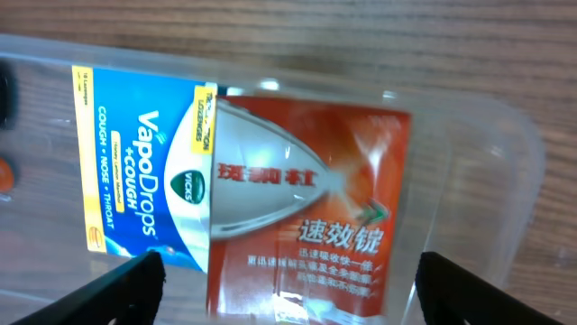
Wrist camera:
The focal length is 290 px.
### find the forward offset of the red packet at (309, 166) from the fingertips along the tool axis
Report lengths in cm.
2.3

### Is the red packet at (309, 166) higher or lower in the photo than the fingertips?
higher

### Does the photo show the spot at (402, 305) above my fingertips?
no

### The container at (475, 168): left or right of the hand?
right

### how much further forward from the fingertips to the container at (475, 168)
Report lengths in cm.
8.4

